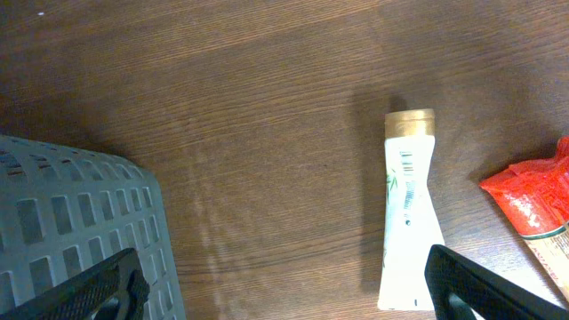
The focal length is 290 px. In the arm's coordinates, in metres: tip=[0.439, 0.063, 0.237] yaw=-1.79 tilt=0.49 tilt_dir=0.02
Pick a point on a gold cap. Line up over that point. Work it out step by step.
Gold cap: at (412, 123)
Spot straight below the gripper: (311, 194)
Error right in the picture ≈ 0.102 m
Error up in the picture ≈ 0.078 m
Picture right, in the arm's axes = (cos(yaw), sin(yaw)) = (cos(-1.79), sin(-1.79)) = (-0.217, -0.976)
Picture up, in the arm's axes = (-sin(yaw), cos(yaw)) = (0.976, -0.217)
Move = error right × picture right + error up × picture up = 0.102 × (-0.217, -0.976) + 0.078 × (0.976, -0.217) = (0.054, -0.116) m
Target = tip + move = (0.439, 0.063) + (0.054, -0.116) = (0.493, -0.053) m
Distance to move = √(0.054² + (-0.116)²) = 0.128 m
Already lined up (within 0.02 m)? 0.128 ≥ 0.02, so no
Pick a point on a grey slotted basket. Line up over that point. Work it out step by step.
Grey slotted basket: at (82, 207)
Spot straight below the gripper: (311, 194)
Error right in the picture ≈ -0.165 m
Error up in the picture ≈ 0.000 m
Picture right, in the arm's axes = (cos(yaw), sin(yaw)) = (cos(-1.79), sin(-1.79)) = (-0.217, -0.976)
Picture up, in the arm's axes = (-sin(yaw), cos(yaw)) = (0.976, -0.217)
Move = error right × picture right + error up × picture up = -0.165 × (-0.217, -0.976) + 0.000 × (0.976, -0.217) = (0.036, 0.161) m
Target = tip + move = (0.439, 0.063) + (0.036, 0.161) = (0.475, 0.224) m
Distance to move = √(0.036² + 0.161²) = 0.165 m
Already lined up (within 0.02 m)? 0.165 ≥ 0.02, so no
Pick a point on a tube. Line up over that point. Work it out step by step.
Tube: at (413, 232)
Spot straight below the gripper: (311, 194)
Error right in the picture ≈ 0.107 m
Error up in the picture ≈ -0.035 m
Picture right, in the arm's axes = (cos(yaw), sin(yaw)) = (cos(-1.79), sin(-1.79)) = (-0.217, -0.976)
Picture up, in the arm's axes = (-sin(yaw), cos(yaw)) = (0.976, -0.217)
Move = error right × picture right + error up × picture up = 0.107 × (-0.217, -0.976) + (-0.035) × (0.976, -0.217) = (-0.057, -0.097) m
Target = tip + move = (0.439, 0.063) + (-0.057, -0.097) = (0.382, -0.034) m
Distance to move = √((-0.057)² + (-0.097)²) = 0.113 m
Already lined up (within 0.02 m)? 0.113 ≥ 0.02, so no
